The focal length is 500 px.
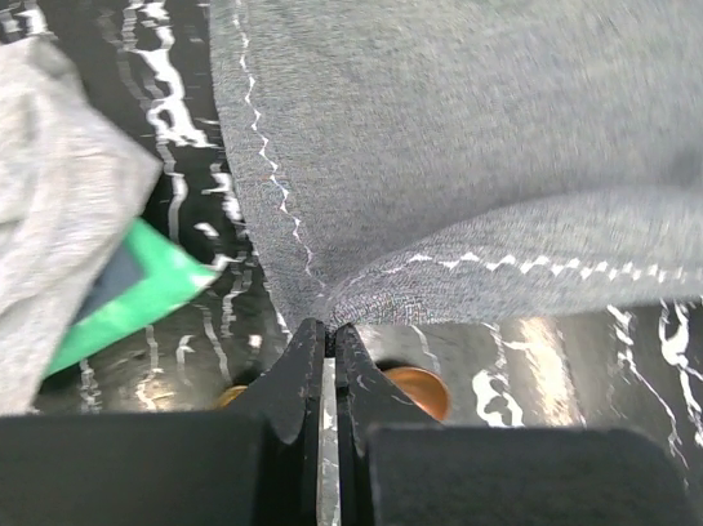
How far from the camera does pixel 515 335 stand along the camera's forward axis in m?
0.308

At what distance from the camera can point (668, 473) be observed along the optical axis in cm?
3.3

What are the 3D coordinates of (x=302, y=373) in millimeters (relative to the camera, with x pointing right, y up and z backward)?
(-10, -22, -99)

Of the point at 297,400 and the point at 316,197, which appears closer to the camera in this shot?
the point at 297,400

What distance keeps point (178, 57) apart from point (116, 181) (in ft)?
0.337

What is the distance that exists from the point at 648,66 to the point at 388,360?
35.3cm

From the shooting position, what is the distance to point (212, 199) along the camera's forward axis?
11.23 inches

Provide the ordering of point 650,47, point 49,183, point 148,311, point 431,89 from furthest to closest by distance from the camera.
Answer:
point 650,47, point 431,89, point 148,311, point 49,183

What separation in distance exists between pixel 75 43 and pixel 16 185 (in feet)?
0.352

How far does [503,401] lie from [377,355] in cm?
21.6

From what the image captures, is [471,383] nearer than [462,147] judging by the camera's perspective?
Yes

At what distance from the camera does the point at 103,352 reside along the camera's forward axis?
26.7 centimetres

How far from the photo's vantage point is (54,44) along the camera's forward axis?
0.279 metres

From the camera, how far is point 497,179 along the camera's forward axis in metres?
0.324

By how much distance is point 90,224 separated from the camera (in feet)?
0.730

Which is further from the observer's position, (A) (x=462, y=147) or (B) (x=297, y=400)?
(A) (x=462, y=147)

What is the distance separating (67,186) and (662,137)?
37.5cm

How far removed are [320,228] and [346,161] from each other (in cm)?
4.5

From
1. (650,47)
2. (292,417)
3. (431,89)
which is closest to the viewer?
(292,417)

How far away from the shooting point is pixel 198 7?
0.295m

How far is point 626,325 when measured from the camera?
321 mm

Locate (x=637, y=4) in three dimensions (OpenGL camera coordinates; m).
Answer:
(0.201, 0.181, -0.356)

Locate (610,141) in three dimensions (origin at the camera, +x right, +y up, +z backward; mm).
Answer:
(178, 84, -348)
